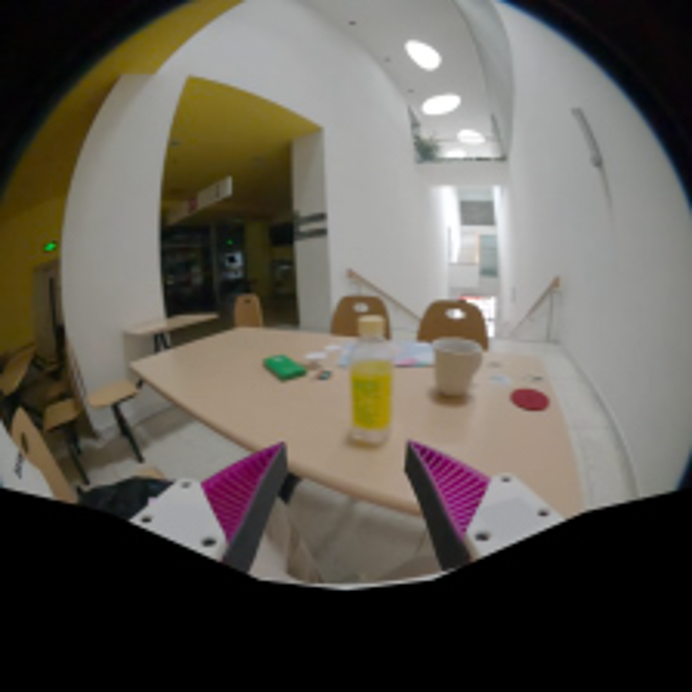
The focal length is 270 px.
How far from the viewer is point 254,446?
374 millimetres

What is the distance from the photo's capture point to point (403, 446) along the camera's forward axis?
36.2 cm
